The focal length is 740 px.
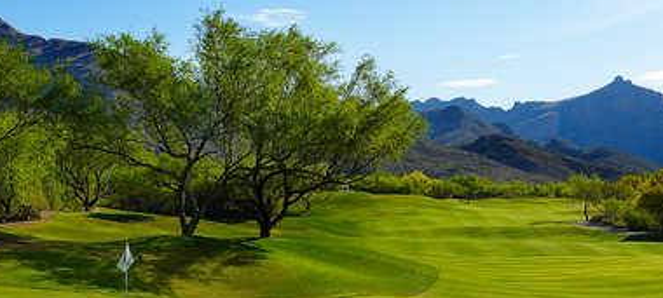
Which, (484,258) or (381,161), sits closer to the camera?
(381,161)

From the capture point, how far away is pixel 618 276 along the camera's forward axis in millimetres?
43187

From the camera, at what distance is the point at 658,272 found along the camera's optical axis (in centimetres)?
4326

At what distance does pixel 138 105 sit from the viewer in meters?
44.9

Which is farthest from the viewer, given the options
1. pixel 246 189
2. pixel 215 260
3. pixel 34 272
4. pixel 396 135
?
pixel 246 189

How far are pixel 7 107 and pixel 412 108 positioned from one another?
27900mm

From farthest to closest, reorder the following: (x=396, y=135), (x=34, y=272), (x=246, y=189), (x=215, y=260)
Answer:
(x=246, y=189), (x=396, y=135), (x=215, y=260), (x=34, y=272)

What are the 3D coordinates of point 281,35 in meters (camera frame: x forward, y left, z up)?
(44.27, 2.91, 6.71)

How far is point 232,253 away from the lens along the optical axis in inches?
1565

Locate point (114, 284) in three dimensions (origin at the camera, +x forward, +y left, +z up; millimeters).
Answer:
(32819, 9487, -5967)

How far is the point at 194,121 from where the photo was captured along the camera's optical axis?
143 ft

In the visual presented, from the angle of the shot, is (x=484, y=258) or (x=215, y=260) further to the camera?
(x=484, y=258)

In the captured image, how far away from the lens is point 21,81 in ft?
155

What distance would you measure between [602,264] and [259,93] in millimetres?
27881

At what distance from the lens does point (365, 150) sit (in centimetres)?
4599

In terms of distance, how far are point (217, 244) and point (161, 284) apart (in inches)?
319

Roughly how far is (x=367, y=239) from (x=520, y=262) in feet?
78.6

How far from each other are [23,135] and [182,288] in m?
32.7

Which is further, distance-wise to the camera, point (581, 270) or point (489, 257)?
point (489, 257)

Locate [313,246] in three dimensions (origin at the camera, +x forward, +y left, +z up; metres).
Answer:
(45.66, 1.11, -6.03)

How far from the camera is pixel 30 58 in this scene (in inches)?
1974

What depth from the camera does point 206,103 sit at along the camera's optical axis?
43.4 m

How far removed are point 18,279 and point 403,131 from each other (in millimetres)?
23978
